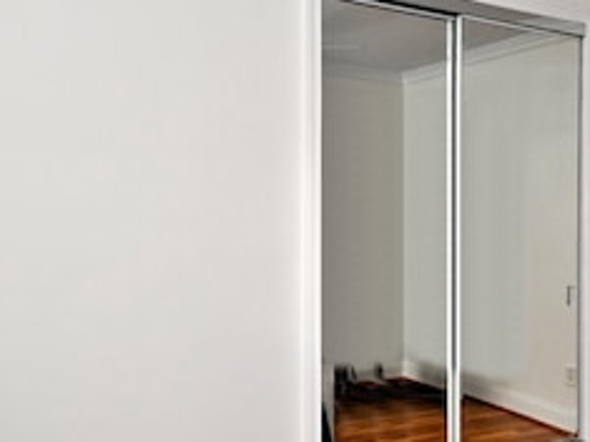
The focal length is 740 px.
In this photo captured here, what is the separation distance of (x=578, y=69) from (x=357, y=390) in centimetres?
171

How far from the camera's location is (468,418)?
3.02 m

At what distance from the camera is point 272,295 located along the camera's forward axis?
2476 mm

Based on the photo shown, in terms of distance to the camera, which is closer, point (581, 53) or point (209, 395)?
point (209, 395)

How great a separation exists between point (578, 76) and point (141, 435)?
2.32 metres

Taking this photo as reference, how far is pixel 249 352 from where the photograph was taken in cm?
244

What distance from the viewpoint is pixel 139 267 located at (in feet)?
7.45

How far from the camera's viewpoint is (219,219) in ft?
7.84

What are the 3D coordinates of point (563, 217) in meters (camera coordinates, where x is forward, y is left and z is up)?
(3.18, -1.21, 0.02)

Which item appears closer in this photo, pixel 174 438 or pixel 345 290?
pixel 174 438

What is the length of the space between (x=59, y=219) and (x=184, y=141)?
43cm

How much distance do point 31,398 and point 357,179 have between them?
1356 millimetres

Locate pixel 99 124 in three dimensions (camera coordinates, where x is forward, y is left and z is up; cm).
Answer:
(221, 55, 28)

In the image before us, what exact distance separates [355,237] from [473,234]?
55 cm

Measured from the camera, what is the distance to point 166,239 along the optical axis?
2.31 metres

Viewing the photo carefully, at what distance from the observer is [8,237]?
2112mm

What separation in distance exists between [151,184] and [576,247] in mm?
1902

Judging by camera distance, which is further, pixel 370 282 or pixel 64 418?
pixel 370 282

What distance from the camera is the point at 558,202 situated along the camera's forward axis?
318 cm

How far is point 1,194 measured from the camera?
6.90ft

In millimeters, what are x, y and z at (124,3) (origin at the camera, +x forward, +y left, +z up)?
(2248, 490, 640)
